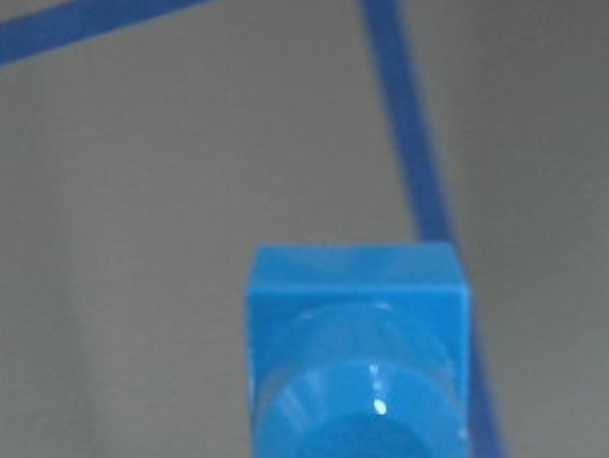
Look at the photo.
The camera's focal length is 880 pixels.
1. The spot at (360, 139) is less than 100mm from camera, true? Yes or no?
no
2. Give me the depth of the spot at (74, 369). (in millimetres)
249
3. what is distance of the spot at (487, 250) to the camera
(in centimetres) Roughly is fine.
25
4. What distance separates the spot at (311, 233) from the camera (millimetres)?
245
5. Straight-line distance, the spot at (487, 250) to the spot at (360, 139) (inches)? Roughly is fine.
2
